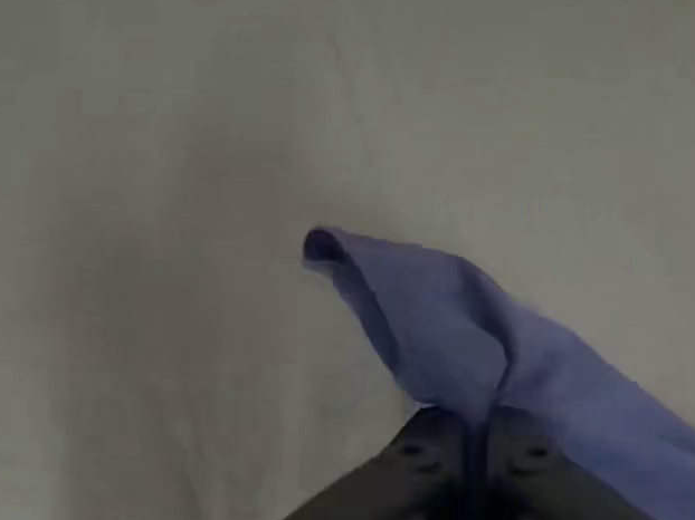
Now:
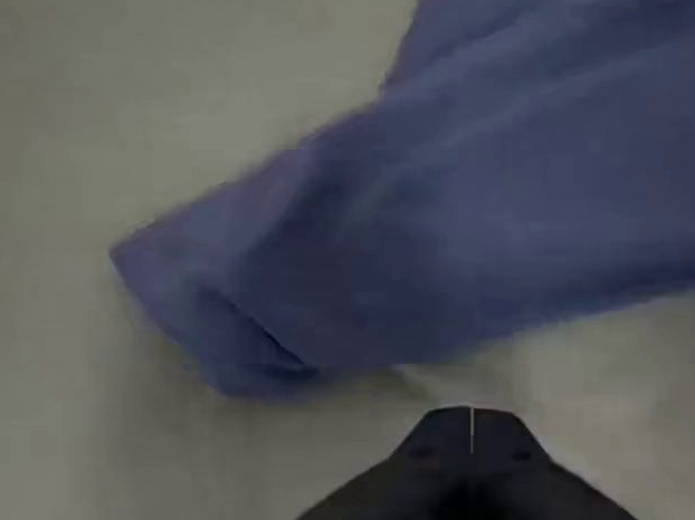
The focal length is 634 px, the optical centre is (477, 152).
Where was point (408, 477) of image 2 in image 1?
on the gripper
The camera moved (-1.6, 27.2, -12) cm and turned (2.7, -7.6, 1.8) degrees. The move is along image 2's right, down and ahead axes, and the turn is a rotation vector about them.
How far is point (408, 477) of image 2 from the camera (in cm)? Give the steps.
Same point in image 1: it moves with the camera, so can't triangulate
Depth ≈ 8.6 cm
